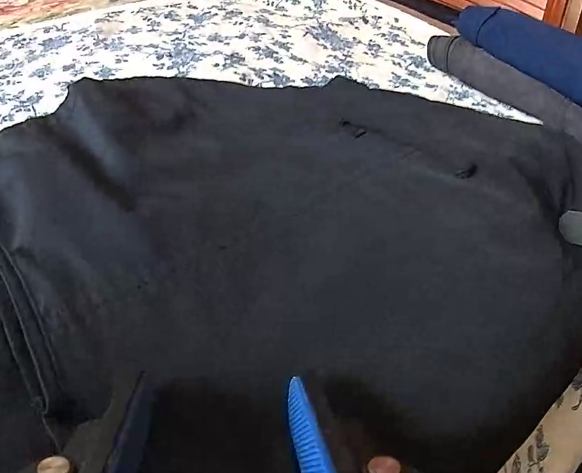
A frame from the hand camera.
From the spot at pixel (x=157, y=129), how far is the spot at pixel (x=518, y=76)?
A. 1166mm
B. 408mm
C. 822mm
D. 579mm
B
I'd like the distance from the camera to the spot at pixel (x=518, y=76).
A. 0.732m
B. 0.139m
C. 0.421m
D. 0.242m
C
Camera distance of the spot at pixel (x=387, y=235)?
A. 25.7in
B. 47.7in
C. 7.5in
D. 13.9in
C
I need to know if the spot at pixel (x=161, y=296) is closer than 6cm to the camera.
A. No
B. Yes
A
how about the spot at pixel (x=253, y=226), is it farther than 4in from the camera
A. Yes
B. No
A
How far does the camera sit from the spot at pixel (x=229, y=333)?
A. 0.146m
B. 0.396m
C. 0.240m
A
